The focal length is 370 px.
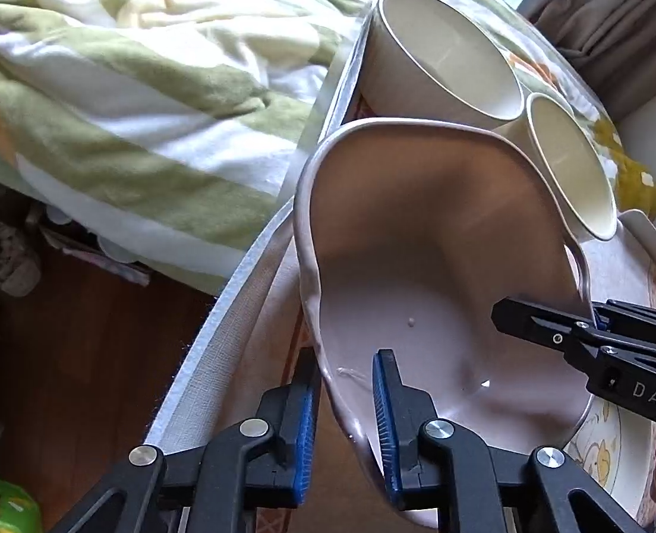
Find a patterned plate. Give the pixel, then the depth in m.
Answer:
[615,450], 0.208 m

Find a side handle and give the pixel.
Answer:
(581, 271)

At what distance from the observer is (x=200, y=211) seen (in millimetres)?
401

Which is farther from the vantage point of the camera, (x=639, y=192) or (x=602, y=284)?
(x=639, y=192)

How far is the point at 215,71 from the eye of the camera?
14.31 inches

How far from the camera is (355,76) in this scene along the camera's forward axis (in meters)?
0.159

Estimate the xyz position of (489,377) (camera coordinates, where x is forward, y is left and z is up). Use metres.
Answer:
(0.183, -0.089, -0.062)

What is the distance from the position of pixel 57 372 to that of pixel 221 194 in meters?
0.665

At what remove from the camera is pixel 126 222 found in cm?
37.8

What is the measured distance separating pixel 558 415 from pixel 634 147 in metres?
1.572

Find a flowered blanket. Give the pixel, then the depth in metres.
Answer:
[110, 51], 0.292 metres

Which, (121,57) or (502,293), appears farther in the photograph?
(121,57)

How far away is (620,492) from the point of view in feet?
0.630

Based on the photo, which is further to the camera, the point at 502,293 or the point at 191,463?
the point at 502,293

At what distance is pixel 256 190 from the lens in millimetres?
413

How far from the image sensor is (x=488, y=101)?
221mm

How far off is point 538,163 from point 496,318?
0.097 meters

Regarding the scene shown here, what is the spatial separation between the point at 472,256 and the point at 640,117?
1.627 meters

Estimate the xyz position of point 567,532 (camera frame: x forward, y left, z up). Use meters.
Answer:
(0.042, -0.042, -0.048)

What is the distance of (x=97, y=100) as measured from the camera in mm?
308
